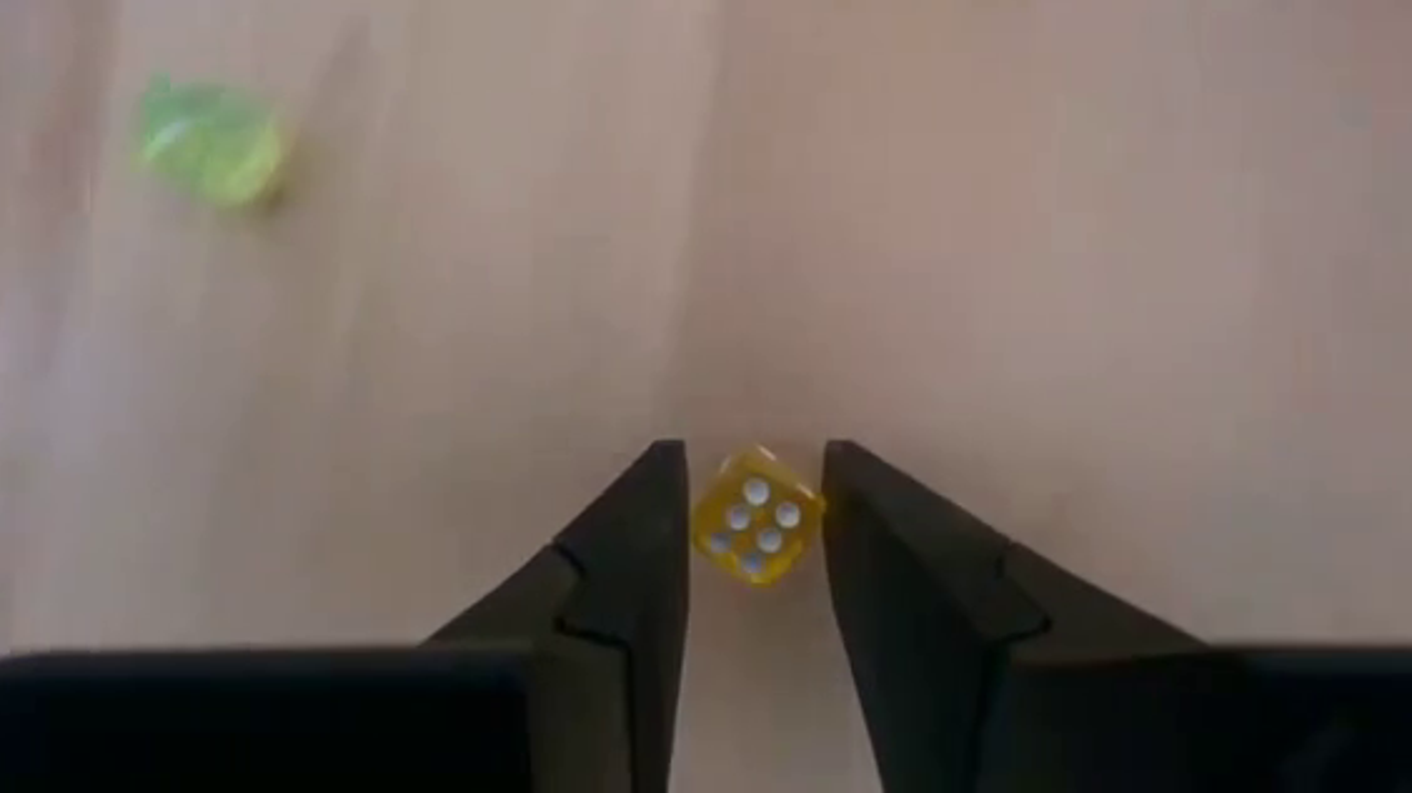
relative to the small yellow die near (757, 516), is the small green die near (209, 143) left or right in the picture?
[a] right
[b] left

b

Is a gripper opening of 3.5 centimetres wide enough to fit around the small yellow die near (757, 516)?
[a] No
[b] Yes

b

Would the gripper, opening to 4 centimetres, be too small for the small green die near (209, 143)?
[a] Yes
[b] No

b

